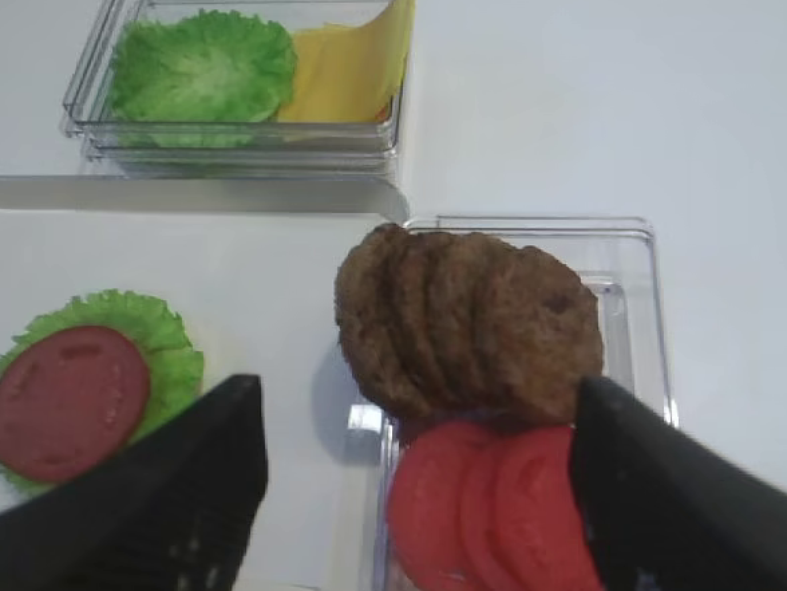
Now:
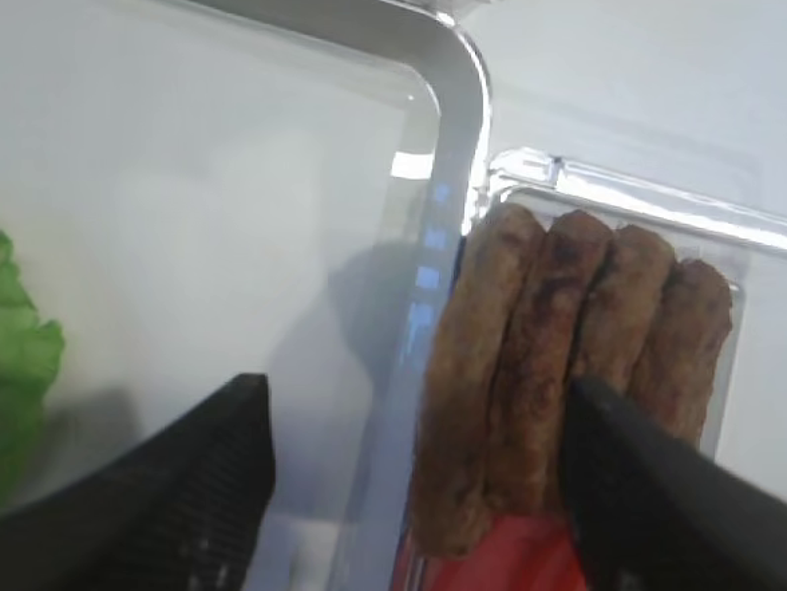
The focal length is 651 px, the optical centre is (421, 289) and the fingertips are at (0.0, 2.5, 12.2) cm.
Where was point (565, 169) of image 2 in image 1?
[445, 220]
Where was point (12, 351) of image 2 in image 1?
[180, 368]
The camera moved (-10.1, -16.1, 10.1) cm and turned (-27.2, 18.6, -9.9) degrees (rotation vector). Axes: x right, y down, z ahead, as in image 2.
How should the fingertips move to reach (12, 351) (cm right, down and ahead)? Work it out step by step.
Same point in image 1: (180, 368)
Lens distortion: small
Corrected for the turn = (180, 368) rotated by (27.2, -18.6, 9.9) degrees = (-126, -53)
Parallax in y = -53 - 351 = -404 px
Pixels from centre = -53 - 289 = -342 px
Depth = (focal length · move down - pixels from centre · move ahead) / parallax = (651 · (-16.1) - (-342) · 10.1) / (-404) = (-10481.1 - (-3454.2)) / (-404) = -7026.9 / (-404) = 17.4 cm
Right of the camera ≈ -10.7 cm
Down from the camera ≈ 1.7 cm
From the fingertips = (right, down, depth) - fingertips = (-10.7, 1.7, 17.4) - (0.0, 2.5, 12.2) = (-10.7, -0.8, 5.2) cm
Between the fingers? no
